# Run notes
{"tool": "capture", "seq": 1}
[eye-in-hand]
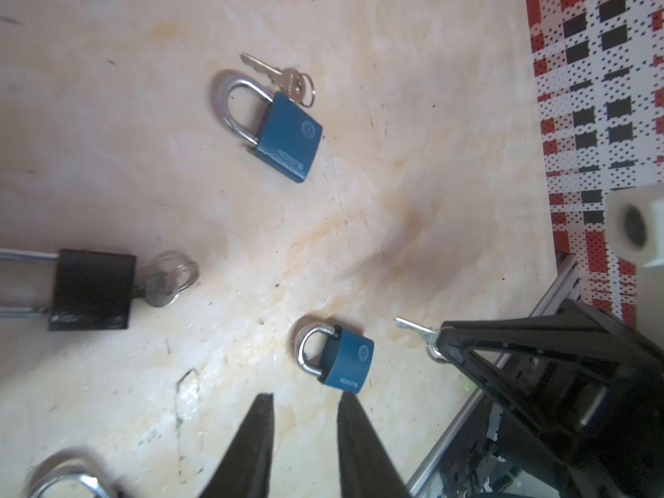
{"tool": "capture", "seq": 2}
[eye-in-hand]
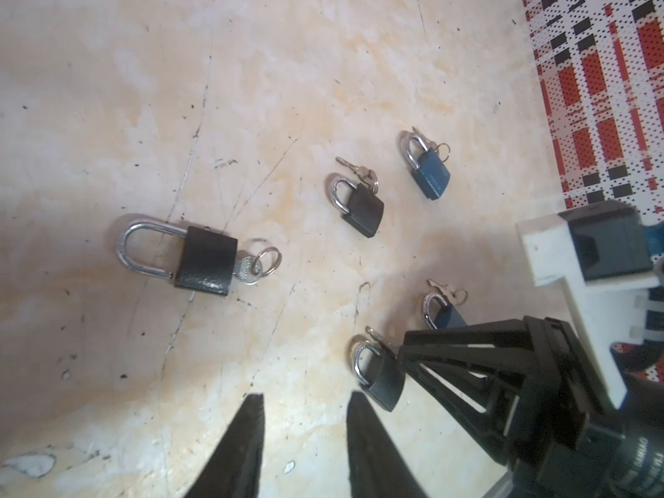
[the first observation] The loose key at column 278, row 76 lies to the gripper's left.
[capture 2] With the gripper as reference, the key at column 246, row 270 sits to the left.
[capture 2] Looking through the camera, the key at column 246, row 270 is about 0.174 m away.
